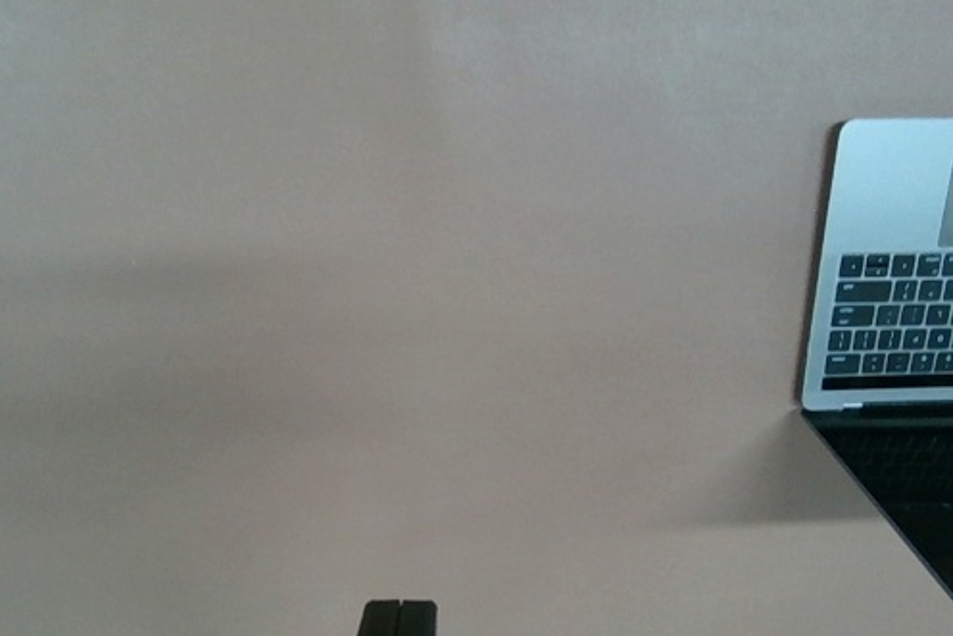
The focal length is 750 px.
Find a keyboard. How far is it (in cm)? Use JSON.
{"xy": [927, 316], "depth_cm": 54.0}
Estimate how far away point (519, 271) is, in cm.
52.7
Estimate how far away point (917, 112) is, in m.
0.499
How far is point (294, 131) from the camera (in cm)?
49.2
